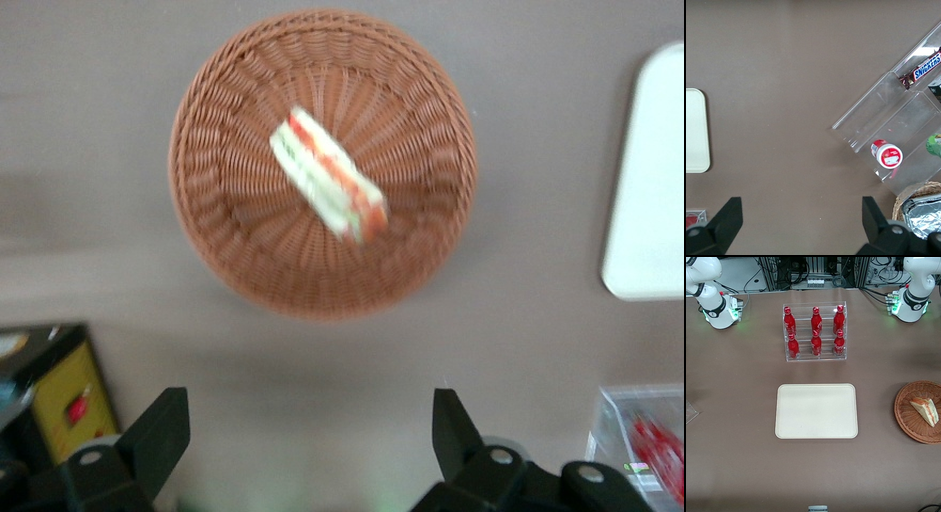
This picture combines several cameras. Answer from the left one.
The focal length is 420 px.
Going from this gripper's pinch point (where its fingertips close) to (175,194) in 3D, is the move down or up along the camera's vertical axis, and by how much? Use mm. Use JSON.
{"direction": "up", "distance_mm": 117}

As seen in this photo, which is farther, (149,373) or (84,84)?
(149,373)

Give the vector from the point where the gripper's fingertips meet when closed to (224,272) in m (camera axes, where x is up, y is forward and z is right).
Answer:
(0.041, 0.258, -0.110)

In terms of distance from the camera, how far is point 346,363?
20.68 inches

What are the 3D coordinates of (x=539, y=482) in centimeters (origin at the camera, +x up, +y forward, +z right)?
(-5.4, 10.1, 4.7)

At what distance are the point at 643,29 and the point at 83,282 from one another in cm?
65.5

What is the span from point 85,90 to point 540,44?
45.7cm

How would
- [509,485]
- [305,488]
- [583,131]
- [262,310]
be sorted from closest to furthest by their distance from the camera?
[509,485] < [583,131] < [262,310] < [305,488]

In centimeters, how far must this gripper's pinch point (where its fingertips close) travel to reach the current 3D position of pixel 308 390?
39.4

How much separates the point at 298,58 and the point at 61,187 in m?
0.298

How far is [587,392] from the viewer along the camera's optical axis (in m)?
0.535

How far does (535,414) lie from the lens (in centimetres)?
54.7

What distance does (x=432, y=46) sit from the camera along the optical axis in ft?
1.324

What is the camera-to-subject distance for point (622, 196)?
446mm

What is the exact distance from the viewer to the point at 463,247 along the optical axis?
0.471 metres

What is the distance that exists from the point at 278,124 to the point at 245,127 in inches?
1.34

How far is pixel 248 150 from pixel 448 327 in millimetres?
309

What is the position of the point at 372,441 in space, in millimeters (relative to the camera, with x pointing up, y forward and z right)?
(-246, 565, 39)

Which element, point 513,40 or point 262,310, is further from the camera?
point 262,310

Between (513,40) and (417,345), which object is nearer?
(513,40)

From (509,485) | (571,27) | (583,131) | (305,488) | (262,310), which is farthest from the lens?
(305,488)

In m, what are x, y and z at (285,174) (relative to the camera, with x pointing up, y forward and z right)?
(0.090, 0.426, -0.061)

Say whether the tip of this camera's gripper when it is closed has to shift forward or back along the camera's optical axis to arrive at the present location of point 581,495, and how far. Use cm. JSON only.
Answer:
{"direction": "back", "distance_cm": 7.5}

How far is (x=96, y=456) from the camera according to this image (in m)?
0.104

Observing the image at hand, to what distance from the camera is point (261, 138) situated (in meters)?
0.422

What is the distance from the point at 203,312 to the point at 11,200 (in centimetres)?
24.3

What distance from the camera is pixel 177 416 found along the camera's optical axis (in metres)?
0.140
